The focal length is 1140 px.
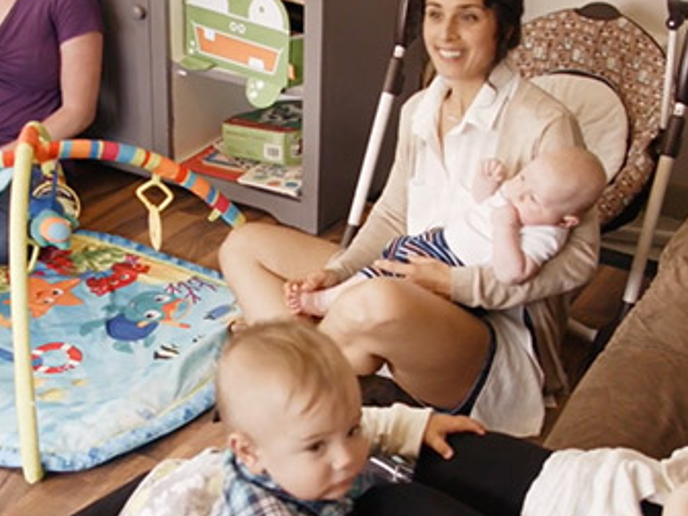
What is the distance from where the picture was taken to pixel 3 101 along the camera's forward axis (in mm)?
2973

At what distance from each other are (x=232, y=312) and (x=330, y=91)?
25.7 inches

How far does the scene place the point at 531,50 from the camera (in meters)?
2.81

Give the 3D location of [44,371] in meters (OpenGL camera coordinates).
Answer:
(-0.65, -0.25, -2.48)

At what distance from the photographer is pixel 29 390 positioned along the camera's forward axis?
6.94 ft

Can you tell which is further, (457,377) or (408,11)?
(408,11)

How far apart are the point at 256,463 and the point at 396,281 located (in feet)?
2.53

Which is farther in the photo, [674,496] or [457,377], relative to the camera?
[457,377]

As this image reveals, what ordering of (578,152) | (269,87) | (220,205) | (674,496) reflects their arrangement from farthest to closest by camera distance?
(269,87), (220,205), (578,152), (674,496)

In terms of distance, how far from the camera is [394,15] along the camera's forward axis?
3104mm

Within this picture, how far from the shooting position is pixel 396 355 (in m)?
2.11

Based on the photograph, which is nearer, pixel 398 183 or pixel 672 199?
pixel 398 183

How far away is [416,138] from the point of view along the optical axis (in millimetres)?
2299

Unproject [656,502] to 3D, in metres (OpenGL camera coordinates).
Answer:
(0.39, -0.31, -1.44)

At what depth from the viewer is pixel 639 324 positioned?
6.46 ft

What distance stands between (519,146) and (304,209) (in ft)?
3.40

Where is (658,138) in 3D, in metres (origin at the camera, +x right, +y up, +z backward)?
(0.72, 0.27, -2.60)

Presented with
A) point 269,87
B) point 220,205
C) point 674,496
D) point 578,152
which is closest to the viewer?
point 674,496

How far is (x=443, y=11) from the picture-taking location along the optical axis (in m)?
2.13

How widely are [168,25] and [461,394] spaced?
4.68 ft

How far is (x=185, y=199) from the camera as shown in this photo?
3285 millimetres

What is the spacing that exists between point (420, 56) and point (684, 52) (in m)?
1.04

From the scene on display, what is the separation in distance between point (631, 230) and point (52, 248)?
1543 millimetres
